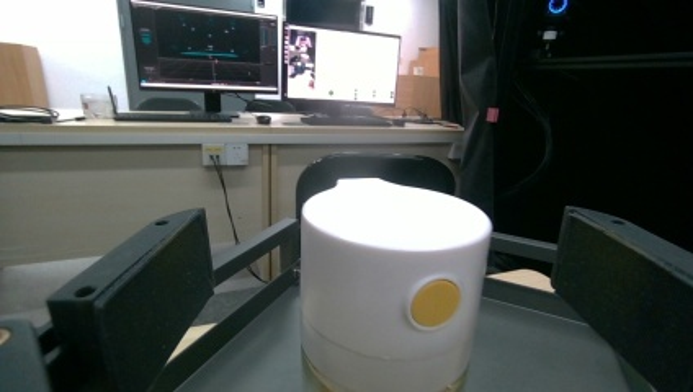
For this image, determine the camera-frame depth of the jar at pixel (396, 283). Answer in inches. 4.0 inches
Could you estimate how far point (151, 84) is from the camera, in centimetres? 154.7 centimetres
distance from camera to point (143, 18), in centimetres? 146.6 centimetres
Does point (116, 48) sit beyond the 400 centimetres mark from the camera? No
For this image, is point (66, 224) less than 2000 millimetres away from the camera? Yes
